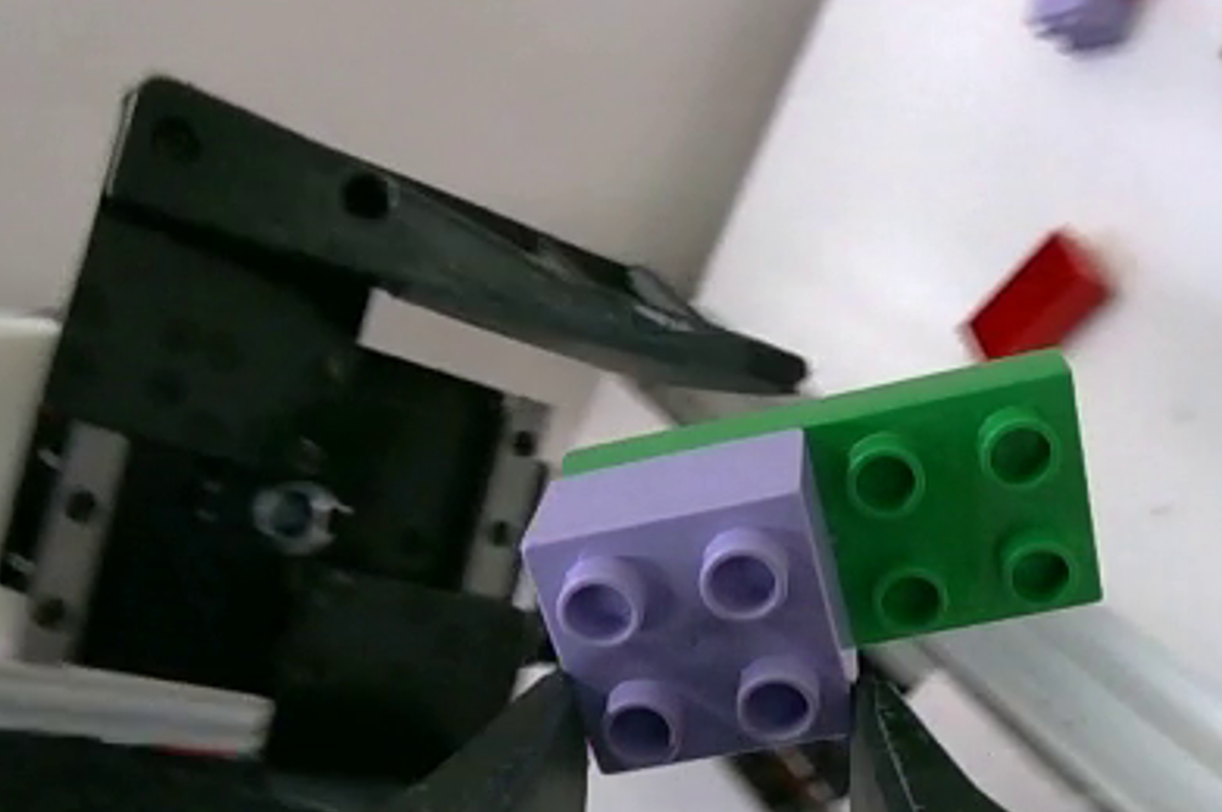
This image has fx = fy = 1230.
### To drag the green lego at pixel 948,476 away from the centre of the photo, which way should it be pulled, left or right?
right

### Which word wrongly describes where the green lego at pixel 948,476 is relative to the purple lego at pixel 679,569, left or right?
left

